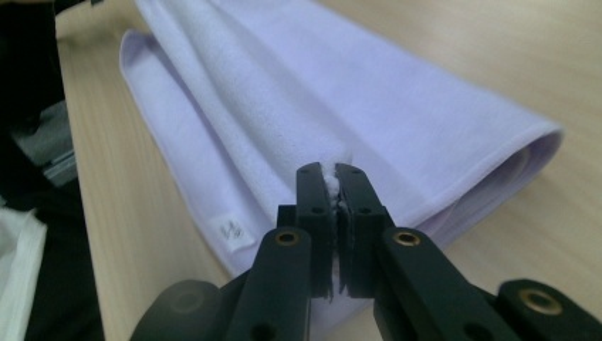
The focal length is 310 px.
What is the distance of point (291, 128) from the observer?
0.503 feet

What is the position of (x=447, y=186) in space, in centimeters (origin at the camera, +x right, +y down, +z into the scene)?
(6.5, 0.7, 13.7)

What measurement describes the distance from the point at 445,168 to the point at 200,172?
157 mm

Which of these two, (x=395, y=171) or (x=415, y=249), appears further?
(x=395, y=171)

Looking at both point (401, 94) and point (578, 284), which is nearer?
point (578, 284)

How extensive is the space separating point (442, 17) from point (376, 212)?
27.4cm

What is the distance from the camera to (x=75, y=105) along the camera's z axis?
31.9 cm

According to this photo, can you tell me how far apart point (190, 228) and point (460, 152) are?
167 mm

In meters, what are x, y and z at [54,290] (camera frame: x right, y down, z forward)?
(-0.205, 0.100, 0.255)

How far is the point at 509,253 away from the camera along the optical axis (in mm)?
157

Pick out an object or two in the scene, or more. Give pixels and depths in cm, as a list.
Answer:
- small label [233, 232]: 18.6 cm

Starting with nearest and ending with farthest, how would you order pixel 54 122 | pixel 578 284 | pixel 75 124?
pixel 578 284 → pixel 75 124 → pixel 54 122

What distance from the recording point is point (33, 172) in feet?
1.514

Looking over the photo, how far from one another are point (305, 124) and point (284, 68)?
0.364 ft

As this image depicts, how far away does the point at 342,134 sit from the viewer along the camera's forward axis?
0.630 ft

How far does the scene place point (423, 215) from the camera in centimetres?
13.0

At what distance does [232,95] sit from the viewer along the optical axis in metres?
0.191

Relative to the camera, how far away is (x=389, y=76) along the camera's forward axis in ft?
0.705
